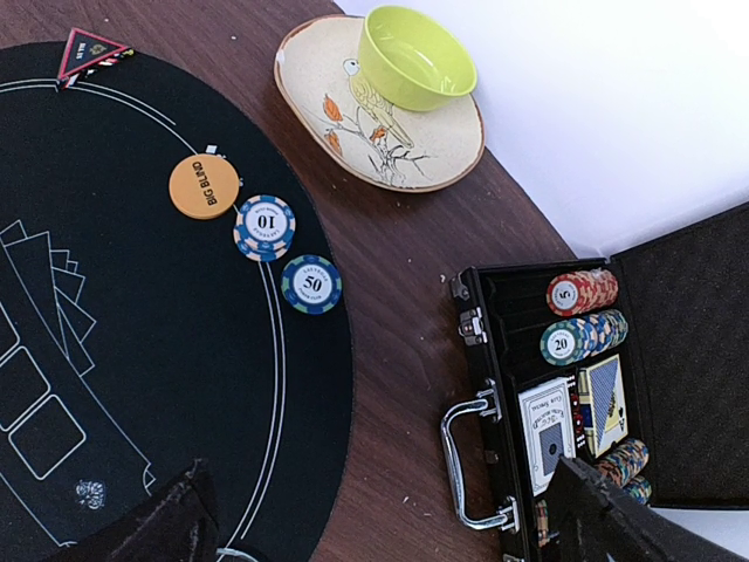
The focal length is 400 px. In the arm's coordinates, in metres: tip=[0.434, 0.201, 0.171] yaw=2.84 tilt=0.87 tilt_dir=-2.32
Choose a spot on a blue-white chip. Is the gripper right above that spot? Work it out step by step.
Blue-white chip: at (310, 280)
Spot straight below the gripper: (272, 446)
Gap right in the picture ≈ 0.020 m
Gap up in the picture ≈ 0.107 m
Picture right, in the arm's axes = (cos(yaw), sin(yaw)) = (cos(2.84), sin(2.84)) = (-0.955, 0.297)
Picture up, in the arm's axes = (-sin(yaw), cos(yaw)) = (-0.297, -0.955)
Move = gap right · picture right + gap up · picture up = 0.020 · (-0.955, 0.297) + 0.107 · (-0.297, -0.955) = (-0.051, -0.096) m
Target = tip + move = (0.434, 0.201) + (-0.051, -0.096) = (0.383, 0.105) m
Distance to move = √((-0.051)² + (-0.096)²) = 0.109 m
Lined up (within 0.02 m)? 0.109 ≥ 0.02, so no
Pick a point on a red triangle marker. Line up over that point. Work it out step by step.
Red triangle marker: at (87, 49)
Spot straight below the gripper: (272, 446)
Gap right in the picture ≈ -0.187 m
Gap up in the picture ≈ 0.265 m
Picture right, in the arm's axes = (cos(yaw), sin(yaw)) = (cos(2.84), sin(2.84)) = (-0.955, 0.297)
Picture up, in the arm's axes = (-sin(yaw), cos(yaw)) = (-0.297, -0.955)
Move = gap right · picture right + gap up · picture up = -0.187 · (-0.955, 0.297) + 0.265 · (-0.297, -0.955) = (0.100, -0.309) m
Target = tip + move = (0.434, 0.201) + (0.100, -0.309) = (0.534, -0.108) m
Distance to move = √(0.100² + (-0.309)²) = 0.325 m
Lined up already (within 0.02 m)? 0.325 ≥ 0.02, so no
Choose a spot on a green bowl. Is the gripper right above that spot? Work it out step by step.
Green bowl: at (414, 61)
Spot straight below the gripper: (272, 446)
Gap right in the picture ≈ 0.098 m
Gap up in the picture ≈ 0.332 m
Picture right, in the arm's axes = (cos(yaw), sin(yaw)) = (cos(2.84), sin(2.84)) = (-0.955, 0.297)
Picture up, in the arm's axes = (-sin(yaw), cos(yaw)) = (-0.297, -0.955)
Move = gap right · picture right + gap up · picture up = 0.098 · (-0.955, 0.297) + 0.332 · (-0.297, -0.955) = (-0.192, -0.288) m
Target = tip + move = (0.434, 0.201) + (-0.192, -0.288) = (0.242, -0.087) m
Distance to move = √((-0.192)² + (-0.288)²) = 0.346 m
Lined up (within 0.02 m)? 0.346 ≥ 0.02, so no
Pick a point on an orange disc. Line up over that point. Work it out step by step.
Orange disc: at (204, 182)
Spot straight below the gripper: (272, 446)
Gap right in the picture ≈ -0.060 m
Gap up in the picture ≈ 0.166 m
Picture right, in the arm's axes = (cos(yaw), sin(yaw)) = (cos(2.84), sin(2.84)) = (-0.955, 0.297)
Picture up, in the arm's axes = (-sin(yaw), cos(yaw)) = (-0.297, -0.955)
Move = gap right · picture right + gap up · picture up = -0.060 · (-0.955, 0.297) + 0.166 · (-0.297, -0.955) = (0.008, -0.176) m
Target = tip + move = (0.434, 0.201) + (0.008, -0.176) = (0.442, 0.025) m
Distance to move = √(0.008² + (-0.176)²) = 0.176 m
Lined up already (within 0.02 m)? 0.176 ≥ 0.02, so no
